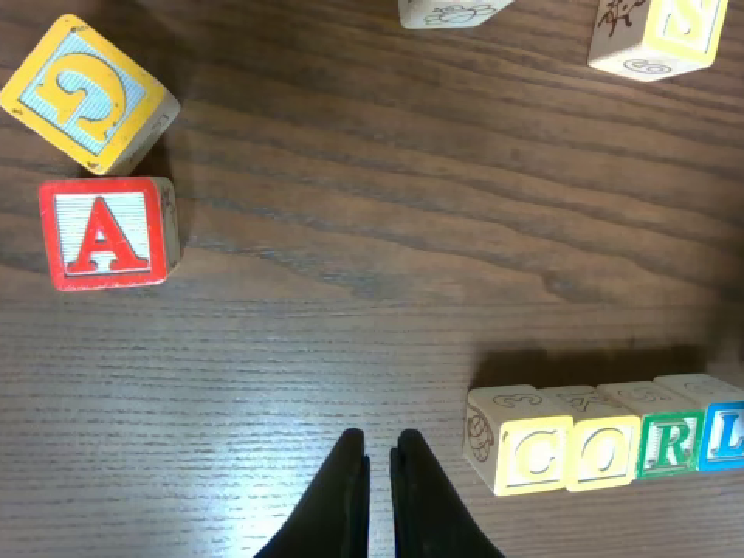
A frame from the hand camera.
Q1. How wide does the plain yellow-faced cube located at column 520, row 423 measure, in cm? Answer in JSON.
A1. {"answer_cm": 3.9}

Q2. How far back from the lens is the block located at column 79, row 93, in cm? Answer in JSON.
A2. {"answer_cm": 12.9}

